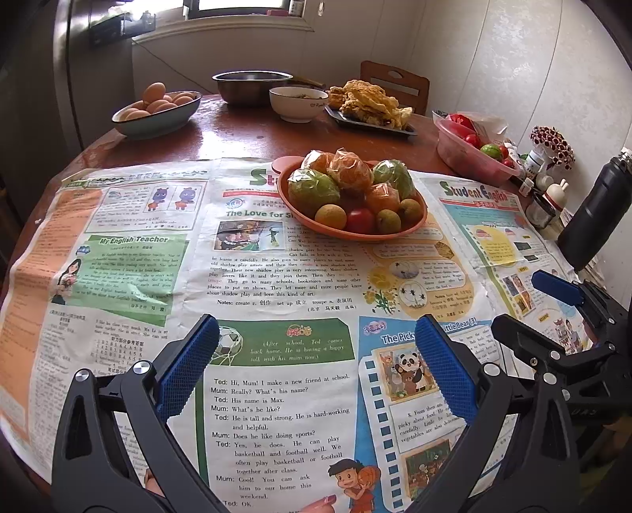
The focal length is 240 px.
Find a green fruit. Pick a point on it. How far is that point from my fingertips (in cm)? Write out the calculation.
Where the fingertips would meet: at (315, 316), depth ≈ 13.1 cm
Green fruit: at (389, 223), depth ≈ 20.6 cm
Forward = object depth - fingertip depth = 20.6 - 13.1 = 7.5 cm
Right of the fingertips ≈ 6.5 cm
Down from the fingertips ≈ -6.1 cm
Straight-line distance = √(forward² + right² + down²) = √(7.5² + 6.5² + (-6.1)²) = 11.6 cm
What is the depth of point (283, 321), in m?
0.16
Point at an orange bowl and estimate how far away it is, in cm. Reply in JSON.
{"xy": [354, 237], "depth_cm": 19.4}
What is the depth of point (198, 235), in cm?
19.8
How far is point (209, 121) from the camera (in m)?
0.39
